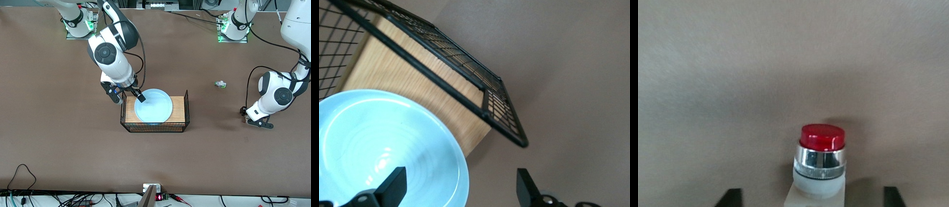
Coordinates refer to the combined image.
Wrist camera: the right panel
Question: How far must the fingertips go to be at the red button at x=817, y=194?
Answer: 26 millimetres.

